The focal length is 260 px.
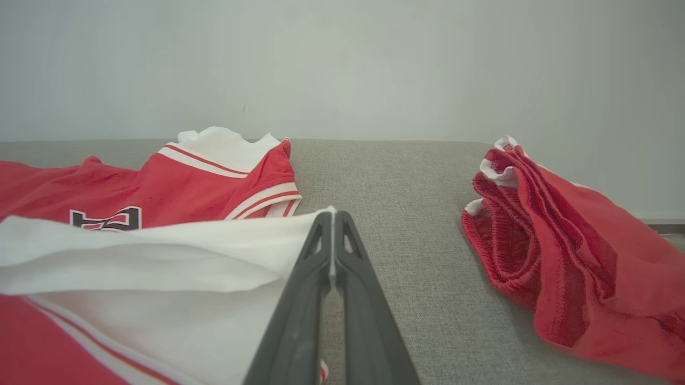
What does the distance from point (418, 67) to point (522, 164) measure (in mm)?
380

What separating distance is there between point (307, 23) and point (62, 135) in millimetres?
570

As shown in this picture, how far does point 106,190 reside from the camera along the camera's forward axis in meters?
0.24

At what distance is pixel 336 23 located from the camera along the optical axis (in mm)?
446

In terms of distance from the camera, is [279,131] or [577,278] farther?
[279,131]

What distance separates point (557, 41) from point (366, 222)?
53.2cm

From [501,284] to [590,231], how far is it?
56 mm

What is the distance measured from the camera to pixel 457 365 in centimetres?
14.3

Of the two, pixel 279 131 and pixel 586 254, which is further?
pixel 279 131

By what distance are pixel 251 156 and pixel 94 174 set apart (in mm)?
147

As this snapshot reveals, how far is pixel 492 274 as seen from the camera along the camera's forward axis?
7.01 inches

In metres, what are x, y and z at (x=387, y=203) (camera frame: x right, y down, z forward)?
(0.042, -0.008, 0.250)

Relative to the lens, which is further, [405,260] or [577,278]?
[405,260]

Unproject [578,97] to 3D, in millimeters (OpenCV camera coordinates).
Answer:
(471, -229, 502)

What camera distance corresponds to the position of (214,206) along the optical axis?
221 mm

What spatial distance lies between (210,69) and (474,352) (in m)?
0.58

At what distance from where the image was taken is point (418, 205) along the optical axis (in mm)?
252

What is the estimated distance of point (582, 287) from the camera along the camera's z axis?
0.446 ft

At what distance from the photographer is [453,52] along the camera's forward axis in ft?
1.54

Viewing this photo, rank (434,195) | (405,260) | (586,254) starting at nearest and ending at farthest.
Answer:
(586,254), (405,260), (434,195)

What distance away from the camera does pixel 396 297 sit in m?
0.17

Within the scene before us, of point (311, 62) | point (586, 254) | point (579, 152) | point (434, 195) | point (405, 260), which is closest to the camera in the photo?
point (586, 254)

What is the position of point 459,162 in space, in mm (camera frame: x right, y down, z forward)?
(153, -64, 340)
